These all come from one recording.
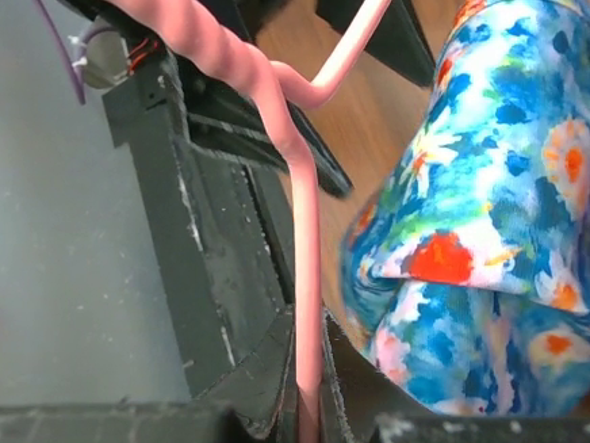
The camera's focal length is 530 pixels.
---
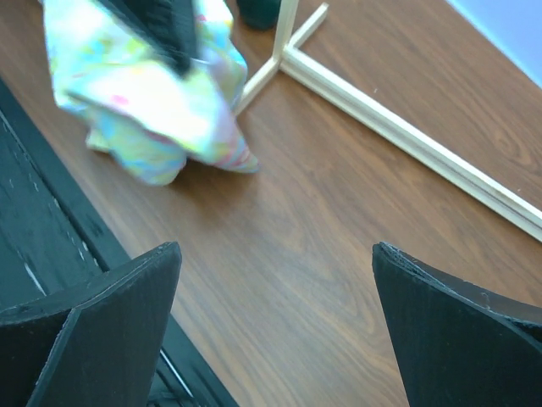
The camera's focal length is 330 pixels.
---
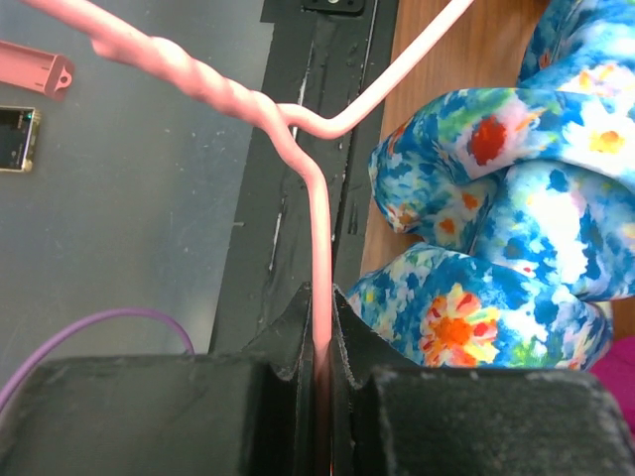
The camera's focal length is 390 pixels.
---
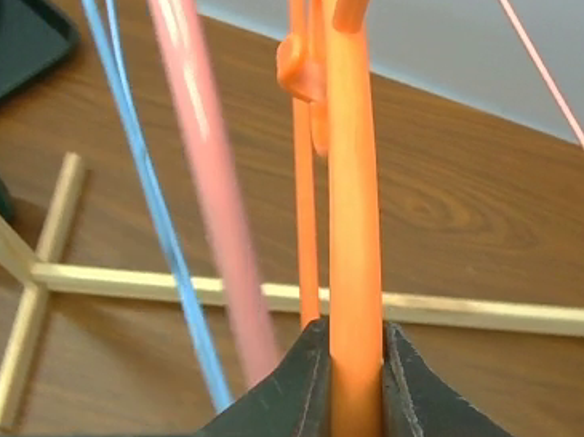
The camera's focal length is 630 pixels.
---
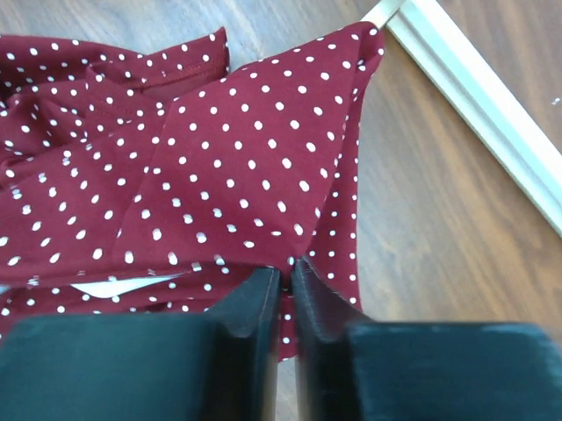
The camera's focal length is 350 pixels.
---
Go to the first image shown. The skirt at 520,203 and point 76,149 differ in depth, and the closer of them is the skirt at 520,203.
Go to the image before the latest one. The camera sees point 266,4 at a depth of seven hundred forty-nine millimetres.
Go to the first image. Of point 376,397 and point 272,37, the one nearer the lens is point 376,397.
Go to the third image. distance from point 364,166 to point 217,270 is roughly one hundred ninety-three millimetres
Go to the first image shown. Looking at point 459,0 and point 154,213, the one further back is point 154,213.
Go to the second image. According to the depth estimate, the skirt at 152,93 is two hundred three millimetres from the camera.
